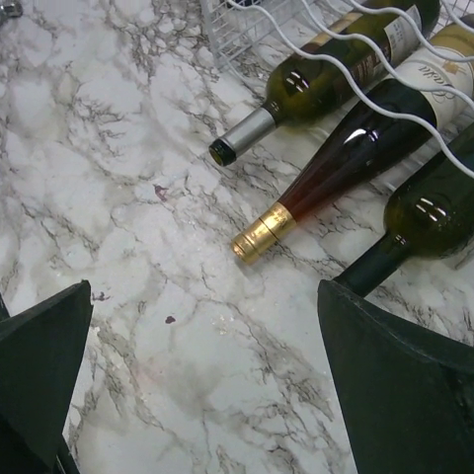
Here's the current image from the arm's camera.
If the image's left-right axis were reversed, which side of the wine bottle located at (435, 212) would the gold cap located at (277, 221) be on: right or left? right
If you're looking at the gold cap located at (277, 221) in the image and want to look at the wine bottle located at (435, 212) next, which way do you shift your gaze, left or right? right
